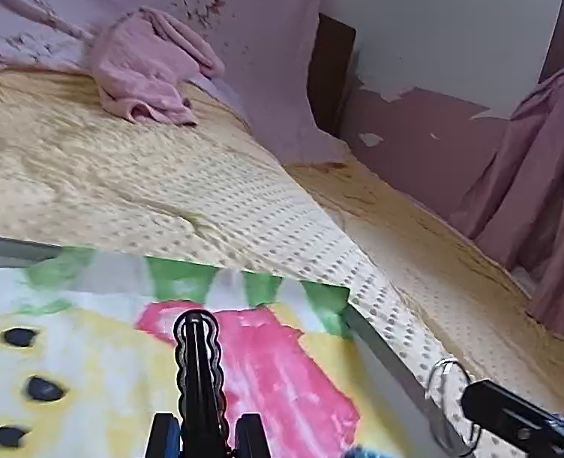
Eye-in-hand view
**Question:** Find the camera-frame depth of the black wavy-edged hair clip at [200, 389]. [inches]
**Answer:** About 4.7 inches.

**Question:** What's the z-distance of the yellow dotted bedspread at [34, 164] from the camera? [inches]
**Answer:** About 20.1 inches.

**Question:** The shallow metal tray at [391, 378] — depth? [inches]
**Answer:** About 13.3 inches.

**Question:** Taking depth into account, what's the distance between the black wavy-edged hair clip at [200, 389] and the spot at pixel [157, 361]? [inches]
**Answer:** About 6.6 inches.

